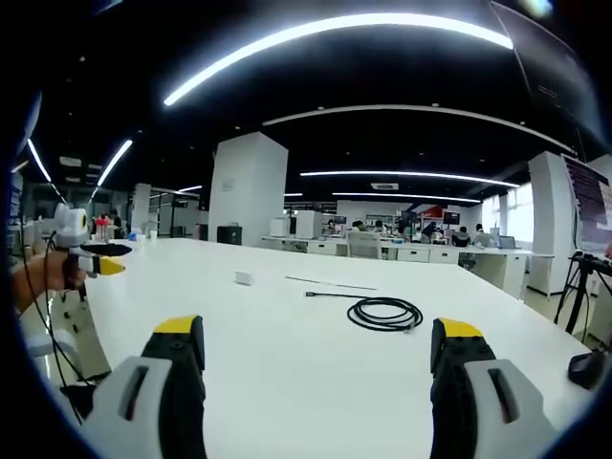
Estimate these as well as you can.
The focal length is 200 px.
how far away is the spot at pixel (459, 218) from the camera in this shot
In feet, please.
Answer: Close to 14.8 ft.
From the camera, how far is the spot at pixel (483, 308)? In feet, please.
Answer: Roughly 1.1 ft from the viewpoint.
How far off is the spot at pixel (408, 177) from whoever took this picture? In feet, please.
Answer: About 16.3 ft from the camera.
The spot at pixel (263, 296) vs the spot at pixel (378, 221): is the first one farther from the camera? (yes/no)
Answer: no
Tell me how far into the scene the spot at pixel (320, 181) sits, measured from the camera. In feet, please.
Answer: It's 18.9 ft away.
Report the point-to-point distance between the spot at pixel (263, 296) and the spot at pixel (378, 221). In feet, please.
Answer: Roughly 17.7 ft in a straight line.
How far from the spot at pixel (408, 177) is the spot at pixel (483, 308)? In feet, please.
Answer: About 17.6 ft apart.
